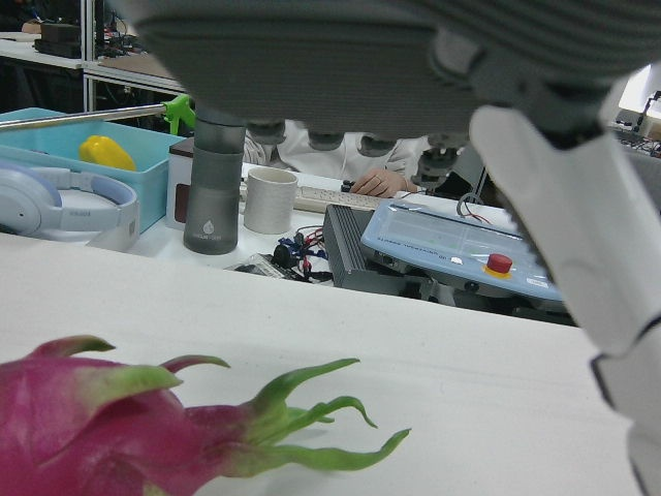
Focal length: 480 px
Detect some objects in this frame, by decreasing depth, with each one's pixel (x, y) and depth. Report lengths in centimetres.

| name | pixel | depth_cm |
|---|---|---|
| white keyboard | [307, 198] | 92.9 |
| light blue plastic bin | [56, 146] | 85.5 |
| white mug | [271, 191] | 77.5 |
| yellow object | [97, 149] | 77.2 |
| dark gray bottle | [211, 227] | 68.8 |
| white headphones | [30, 200] | 49.4 |
| pink dragon fruit | [70, 426] | 17.7 |

